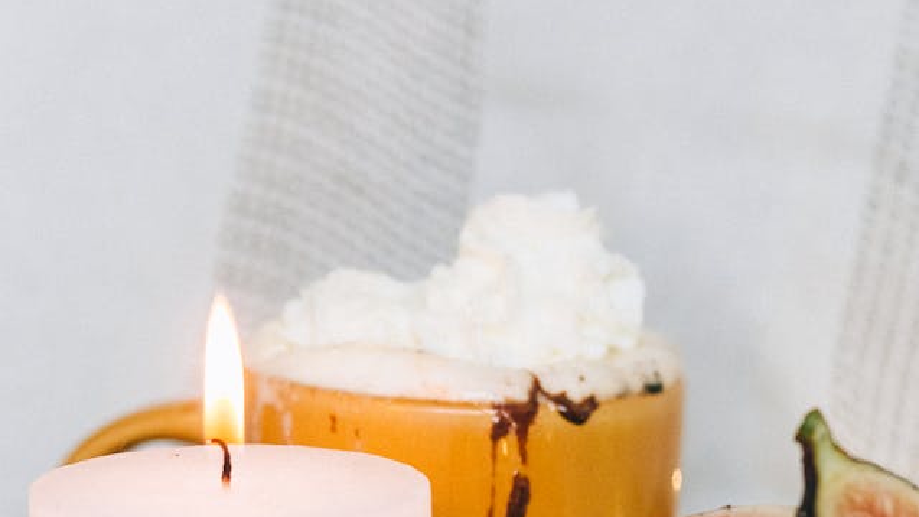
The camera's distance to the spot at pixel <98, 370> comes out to 784 mm.
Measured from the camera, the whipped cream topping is 589 mm away.
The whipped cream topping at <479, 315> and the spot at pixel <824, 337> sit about 177 mm from each other.
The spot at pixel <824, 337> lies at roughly 742 mm from the camera.
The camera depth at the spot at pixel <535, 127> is 768 mm.
